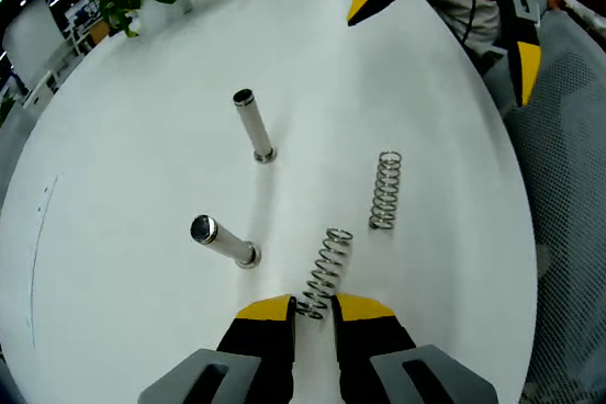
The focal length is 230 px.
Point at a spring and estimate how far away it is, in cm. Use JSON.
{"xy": [336, 249], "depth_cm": 13.5}
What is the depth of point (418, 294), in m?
0.118
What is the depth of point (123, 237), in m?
0.145
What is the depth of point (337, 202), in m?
0.148
